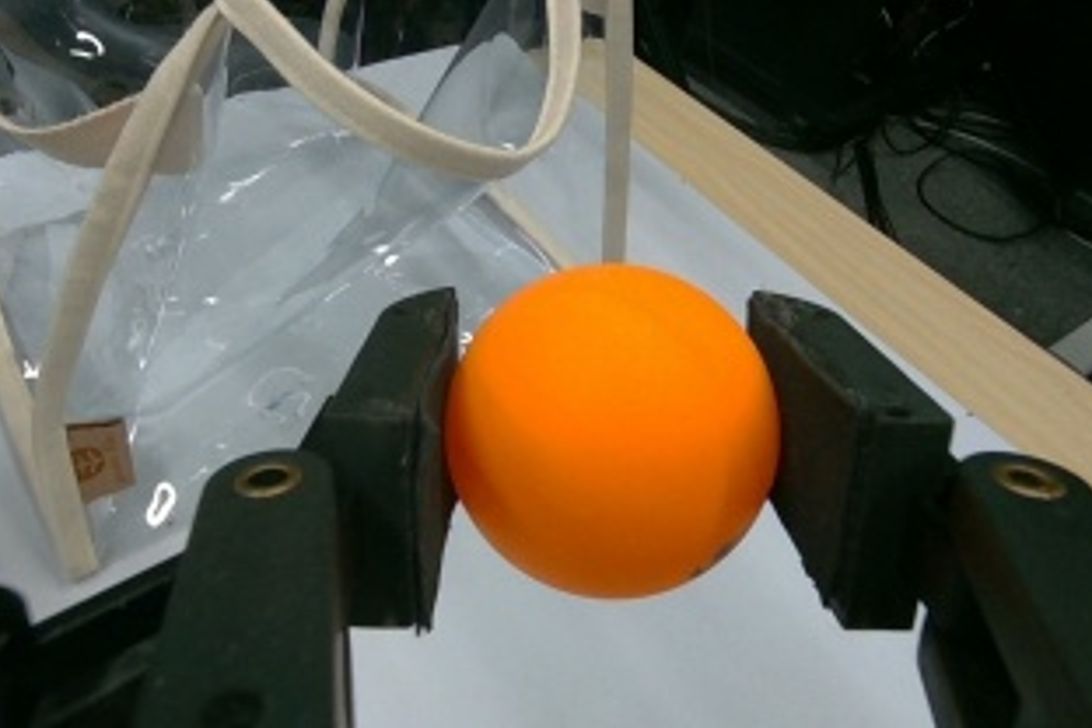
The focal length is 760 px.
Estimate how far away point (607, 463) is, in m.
0.080
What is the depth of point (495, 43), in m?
0.256
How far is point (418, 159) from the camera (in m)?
0.176
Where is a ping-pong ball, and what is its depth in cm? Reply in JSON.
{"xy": [610, 411], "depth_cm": 8.2}
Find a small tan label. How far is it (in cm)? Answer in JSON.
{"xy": [96, 439], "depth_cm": 25.2}
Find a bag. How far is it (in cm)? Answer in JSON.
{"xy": [218, 85], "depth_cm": 20.7}
